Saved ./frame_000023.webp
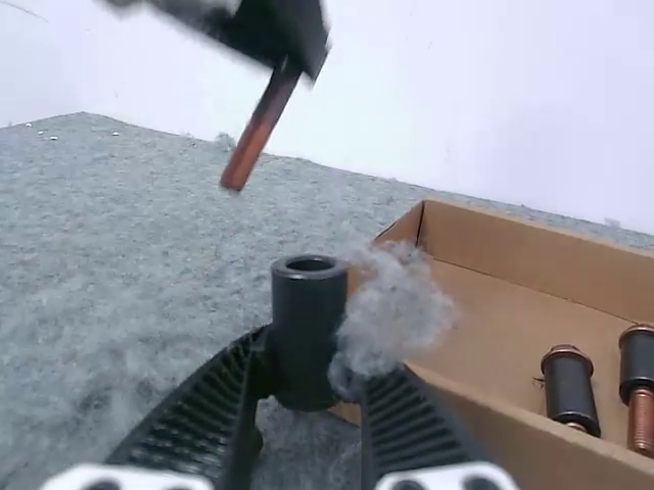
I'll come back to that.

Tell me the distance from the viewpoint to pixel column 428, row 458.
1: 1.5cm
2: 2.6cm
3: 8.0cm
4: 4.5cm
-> 3
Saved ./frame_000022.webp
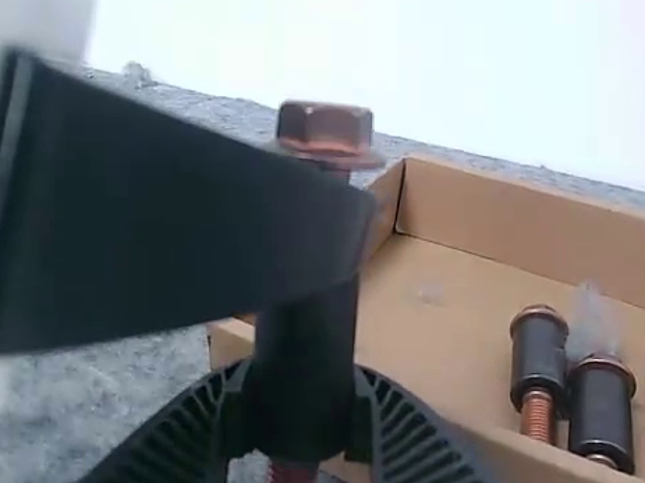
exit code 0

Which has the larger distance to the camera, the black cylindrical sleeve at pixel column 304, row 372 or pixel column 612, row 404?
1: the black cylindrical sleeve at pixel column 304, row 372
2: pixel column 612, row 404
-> 2
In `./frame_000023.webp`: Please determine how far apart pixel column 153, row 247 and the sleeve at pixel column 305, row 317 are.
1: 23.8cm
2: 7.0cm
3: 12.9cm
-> 1
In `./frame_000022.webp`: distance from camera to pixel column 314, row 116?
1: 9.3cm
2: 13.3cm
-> 1
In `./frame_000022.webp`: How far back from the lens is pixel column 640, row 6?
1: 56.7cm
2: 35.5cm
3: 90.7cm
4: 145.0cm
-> 2
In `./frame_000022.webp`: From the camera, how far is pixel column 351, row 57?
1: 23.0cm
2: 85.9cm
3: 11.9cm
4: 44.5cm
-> 4
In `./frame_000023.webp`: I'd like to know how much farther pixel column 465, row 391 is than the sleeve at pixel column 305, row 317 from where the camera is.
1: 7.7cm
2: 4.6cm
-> 2
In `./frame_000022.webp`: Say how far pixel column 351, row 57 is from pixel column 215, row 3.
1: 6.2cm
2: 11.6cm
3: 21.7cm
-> 2
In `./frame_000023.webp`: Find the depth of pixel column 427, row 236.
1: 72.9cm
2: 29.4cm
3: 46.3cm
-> 2
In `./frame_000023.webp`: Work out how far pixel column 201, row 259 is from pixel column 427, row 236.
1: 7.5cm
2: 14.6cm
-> 2
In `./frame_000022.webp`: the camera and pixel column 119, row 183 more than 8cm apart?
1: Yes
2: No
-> 2
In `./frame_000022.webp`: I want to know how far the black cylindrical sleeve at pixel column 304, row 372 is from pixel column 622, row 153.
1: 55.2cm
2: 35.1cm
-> 2
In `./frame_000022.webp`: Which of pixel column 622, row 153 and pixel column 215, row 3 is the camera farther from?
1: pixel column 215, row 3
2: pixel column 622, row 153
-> 1
